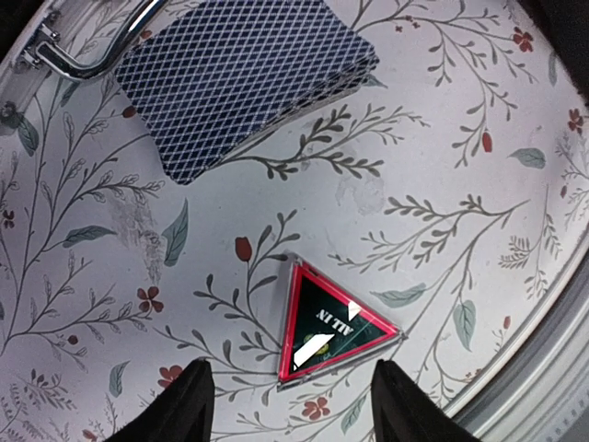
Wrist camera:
| viewer distance to the surface at <55, 283> (inches) | 5.3 |
| distance camera to the surface at <415, 328> (inches) | 5.7 |
| range the surface at <105, 176> to the surface at <55, 283> (inches) | 2.7 |
| measured depth of the surface at <304, 334> (inches) | 5.4 |
| Distance (the surface at <381, 220>, the surface at <304, 334>) (inches) | 2.5 |
